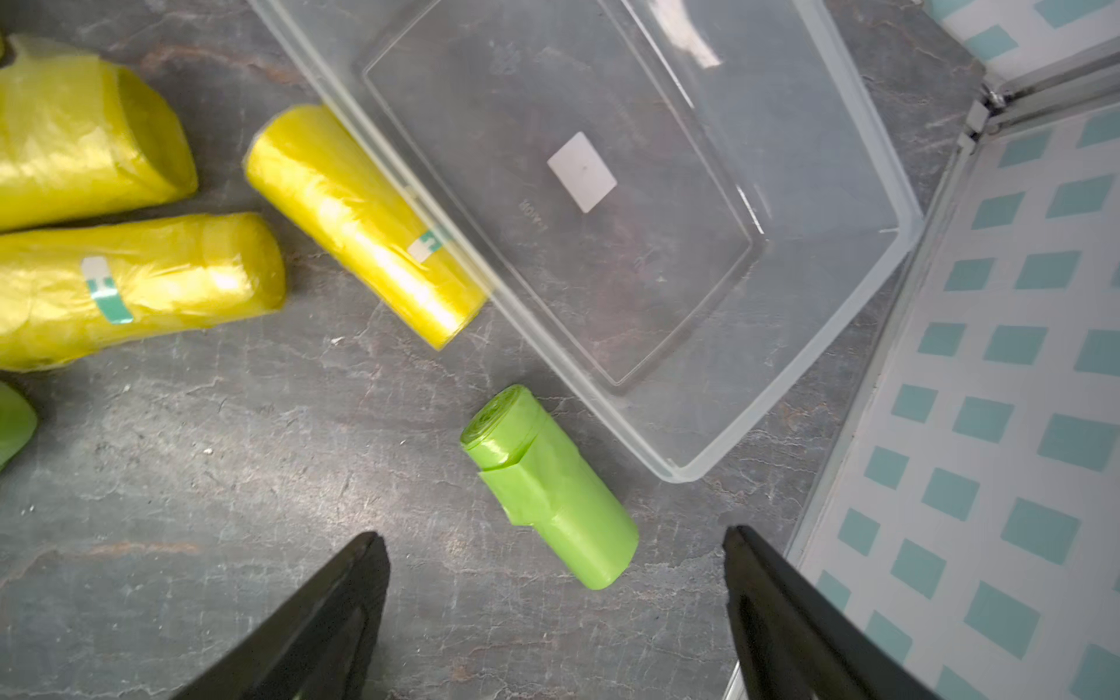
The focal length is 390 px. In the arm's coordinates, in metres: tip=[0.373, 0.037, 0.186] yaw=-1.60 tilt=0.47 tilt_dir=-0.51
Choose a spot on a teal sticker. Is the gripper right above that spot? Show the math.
Teal sticker: pixel (1001, 618)
Where the gripper would land: (500, 421)
Error right in the picture ≈ 0.320 m
Error up in the picture ≈ -0.124 m
Picture right, in the arm's axes = (cos(yaw), sin(yaw)) = (cos(-1.60), sin(-1.60)) = (-0.029, -1.000)
Picture up, in the arm's axes = (-sin(yaw), cos(yaw)) = (1.000, -0.029)
Move = error right × picture right + error up × picture up = 0.320 × (-0.029, -1.000) + (-0.124) × (1.000, -0.029) = (-0.133, -0.316) m
New position = tip + move = (0.373, 0.037) + (-0.133, -0.316) = (0.240, -0.279) m
Distance to move = √((-0.133)² + (-0.316)²) = 0.343 m
Lined up (within 0.02 m)? 0.343 ≥ 0.02, so no
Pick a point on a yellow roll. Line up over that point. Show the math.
Yellow roll: pixel (309, 168)
Where the gripper would land: (500, 421)
Error right in the picture ≈ -0.093 m
Error up in the picture ≈ 0.122 m
Picture right, in the arm's axes = (cos(yaw), sin(yaw)) = (cos(-1.60), sin(-1.60)) = (-0.029, -1.000)
Picture up, in the arm's axes = (-sin(yaw), cos(yaw)) = (1.000, -0.029)
Move = error right × picture right + error up × picture up = -0.093 × (-0.029, -1.000) + 0.122 × (1.000, -0.029) = (0.125, 0.089) m
New position = tip + move = (0.373, 0.037) + (0.125, 0.089) = (0.498, 0.126) m
Distance to move = √(0.125² + 0.089²) = 0.153 m
Lined up before moving (within 0.02 m)? 0.153 ≥ 0.02, so no
